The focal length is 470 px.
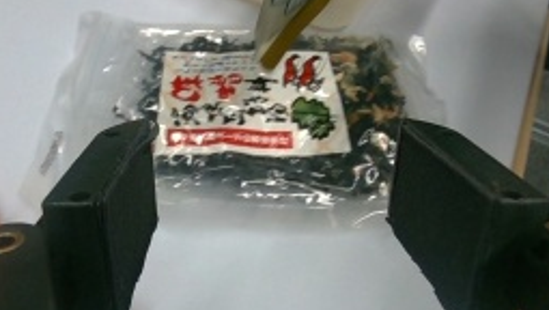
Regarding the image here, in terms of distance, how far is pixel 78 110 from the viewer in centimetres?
30.9

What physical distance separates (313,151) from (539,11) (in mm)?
328

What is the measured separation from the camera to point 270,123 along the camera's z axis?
0.302 metres

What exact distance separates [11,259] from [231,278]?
0.196 m

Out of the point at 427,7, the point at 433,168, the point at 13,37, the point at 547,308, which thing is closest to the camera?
the point at 547,308

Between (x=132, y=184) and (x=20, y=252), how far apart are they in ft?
0.083

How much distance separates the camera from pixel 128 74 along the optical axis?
327mm

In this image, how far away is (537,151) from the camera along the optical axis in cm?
135.5

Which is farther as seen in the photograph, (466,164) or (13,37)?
(13,37)

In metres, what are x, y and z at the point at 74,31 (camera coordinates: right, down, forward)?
(-0.163, -0.100, 0.373)

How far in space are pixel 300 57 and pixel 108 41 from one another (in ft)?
0.478

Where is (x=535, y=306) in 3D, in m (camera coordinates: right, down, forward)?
(0.042, 0.025, 0.077)

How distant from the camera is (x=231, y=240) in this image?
10.67 inches

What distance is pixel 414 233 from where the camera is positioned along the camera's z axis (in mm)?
102

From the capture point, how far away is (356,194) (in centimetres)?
28.2

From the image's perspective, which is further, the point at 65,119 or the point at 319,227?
the point at 65,119

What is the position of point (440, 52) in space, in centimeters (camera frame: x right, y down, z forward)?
(14.1, -8.7, 41.4)

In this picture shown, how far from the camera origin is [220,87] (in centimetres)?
31.9

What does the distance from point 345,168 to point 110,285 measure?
0.222 m

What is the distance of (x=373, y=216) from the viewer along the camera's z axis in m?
0.287

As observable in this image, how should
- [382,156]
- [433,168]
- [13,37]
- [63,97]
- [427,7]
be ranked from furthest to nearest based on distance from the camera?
1. [427,7]
2. [13,37]
3. [63,97]
4. [382,156]
5. [433,168]

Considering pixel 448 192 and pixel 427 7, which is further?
pixel 427 7

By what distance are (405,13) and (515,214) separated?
0.400 meters
